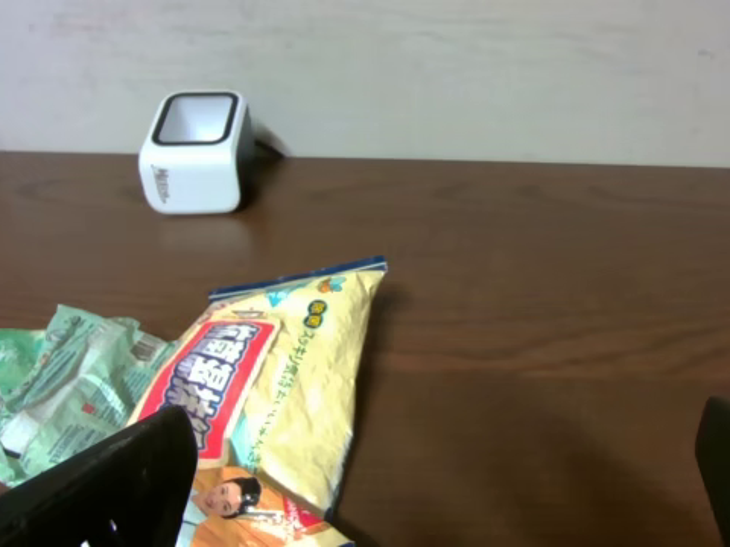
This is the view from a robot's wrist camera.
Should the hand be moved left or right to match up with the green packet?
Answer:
Left.
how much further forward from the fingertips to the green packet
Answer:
5 inches.
